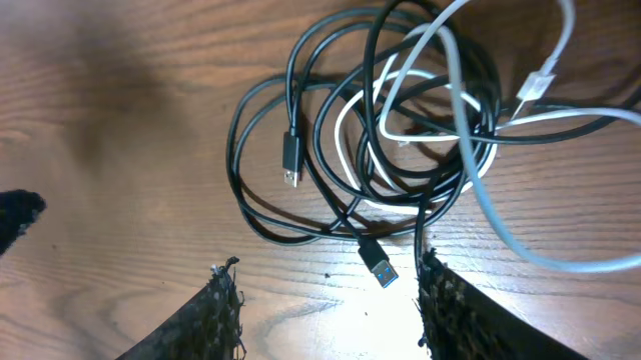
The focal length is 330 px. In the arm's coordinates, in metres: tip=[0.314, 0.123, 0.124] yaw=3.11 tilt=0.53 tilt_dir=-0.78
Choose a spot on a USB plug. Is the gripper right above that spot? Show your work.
USB plug: pixel (292, 144)
Where the gripper would land: (398, 217)
Gap right in the picture ≈ -0.073 m
Gap up in the picture ≈ 0.049 m
Picture right, in the arm's axes = (cos(yaw), sin(yaw)) = (cos(3.11), sin(3.11)) = (-1.000, 0.032)
Picture up, in the arm's axes = (-sin(yaw), cos(yaw)) = (-0.032, -1.000)
Move = gap right · picture right + gap up · picture up = -0.073 · (-1.000, 0.032) + 0.049 · (-0.032, -1.000) = (0.071, -0.051) m
Target = tip + move = (0.314, 0.123) + (0.071, -0.051) = (0.385, 0.072) m
Distance to move = √(0.071² + (-0.051)²) = 0.087 m
Lined up (within 0.02 m)? 0.087 ≥ 0.02, so no
